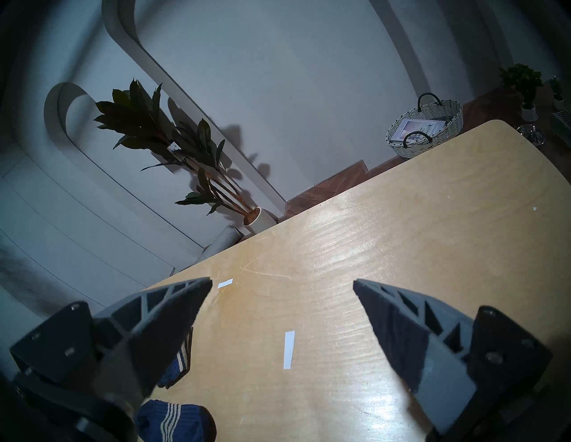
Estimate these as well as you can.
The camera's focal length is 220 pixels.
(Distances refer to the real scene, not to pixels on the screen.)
> How distant is the point at (x=469, y=116) from the point at (x=288, y=121)?
128.1 centimeters
> How distant is the point at (x=358, y=248) from the point at (x=120, y=114)?
152.3 centimeters
> How distant is the point at (x=281, y=368) from the point at (x=347, y=144)?
171.2 centimeters
> Is it the case that the point at (x=347, y=144) is closer to the camera than the point at (x=281, y=368)? Write 1 for yes and 0 for no.
0
> Quick one: depth of the point at (x=288, y=121)?
160.5 centimeters
> What distance separates the point at (x=469, y=116) from the camera?
123.9 centimeters
> For this photo, is the point at (x=358, y=248) or the point at (x=312, y=59) closer to the camera?
The point at (x=358, y=248)
> Depth of the point at (x=120, y=114) from the viewer?
113.8 centimeters
